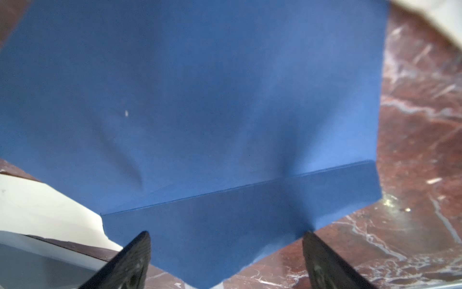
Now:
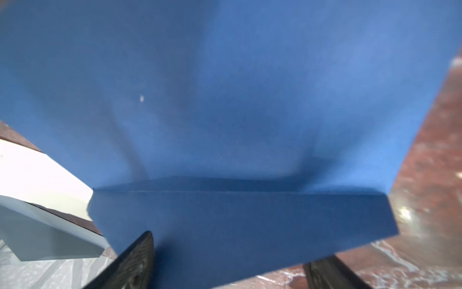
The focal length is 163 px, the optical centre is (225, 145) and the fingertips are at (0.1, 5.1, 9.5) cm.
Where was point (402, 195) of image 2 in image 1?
[388, 199]
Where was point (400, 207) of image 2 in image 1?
[387, 208]
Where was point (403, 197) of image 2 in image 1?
[389, 200]
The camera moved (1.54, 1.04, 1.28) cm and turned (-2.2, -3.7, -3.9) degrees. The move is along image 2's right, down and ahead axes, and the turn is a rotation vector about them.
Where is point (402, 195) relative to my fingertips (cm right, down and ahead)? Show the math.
In image 1: (388, 199)
Lens distortion: small, but non-square pixels can throw off triangulation
Depth ~ 7.8 cm
Right of the camera ~ 8.5 cm
Down from the camera ~ 2.2 cm
Offset = (right, down, depth) - fingertips = (8.5, 2.2, 7.8) - (0.1, 5.1, 9.5) = (8.4, -2.9, -1.7) cm
Would the fingertips close on that exact spot? no
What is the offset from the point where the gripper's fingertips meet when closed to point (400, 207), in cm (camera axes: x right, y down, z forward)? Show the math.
In image 1: (387, 208)
Lens distortion: small, but non-square pixels can throw off triangulation
Depth ~ 8.3 cm
Right of the camera = (x - centre x) * depth / focal length = (400 - 225) * 8.3 / 163 = 8.9 cm
Down from the camera = (y - centre y) * depth / focal length = (207 - 145) * 8.3 / 163 = 3.2 cm
Offset = (right, down, depth) - fingertips = (8.9, 3.2, 8.3) - (0.1, 5.1, 9.5) = (8.8, -1.9, -1.2) cm
Would the fingertips close on that exact spot? no
